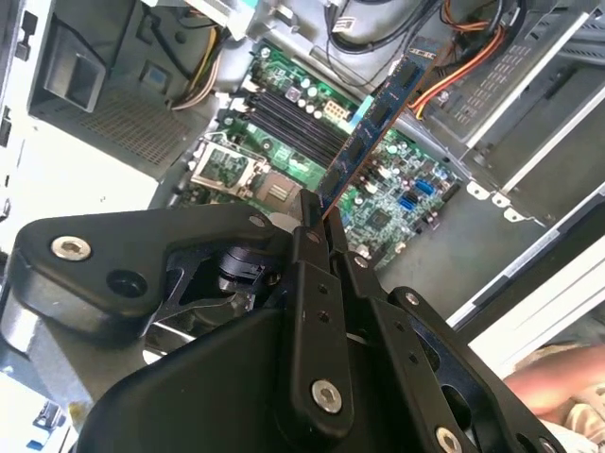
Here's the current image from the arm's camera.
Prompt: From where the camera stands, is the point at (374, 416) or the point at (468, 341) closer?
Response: the point at (374, 416)

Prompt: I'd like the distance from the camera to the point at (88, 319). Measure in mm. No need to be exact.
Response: about 64 mm

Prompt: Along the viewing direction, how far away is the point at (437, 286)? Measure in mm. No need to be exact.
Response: about 355 mm

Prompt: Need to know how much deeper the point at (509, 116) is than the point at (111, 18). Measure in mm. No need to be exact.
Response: about 54 mm

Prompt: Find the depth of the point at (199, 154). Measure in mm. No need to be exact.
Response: about 350 mm

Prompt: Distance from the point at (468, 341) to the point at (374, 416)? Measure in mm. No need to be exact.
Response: about 253 mm

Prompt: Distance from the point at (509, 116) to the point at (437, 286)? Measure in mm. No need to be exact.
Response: about 185 mm

